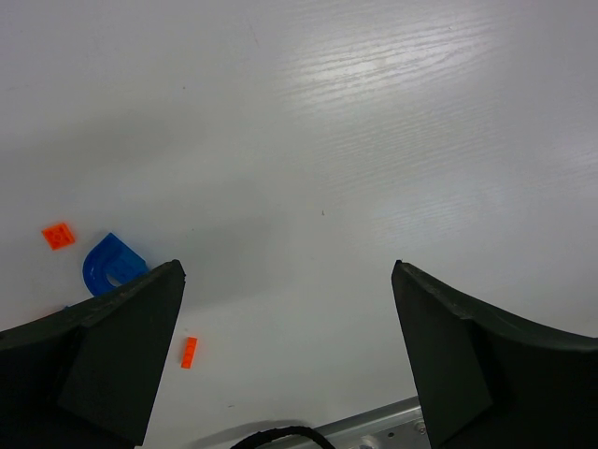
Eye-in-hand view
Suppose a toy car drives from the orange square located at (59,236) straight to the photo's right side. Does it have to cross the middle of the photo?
yes

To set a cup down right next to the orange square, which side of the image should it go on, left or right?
left

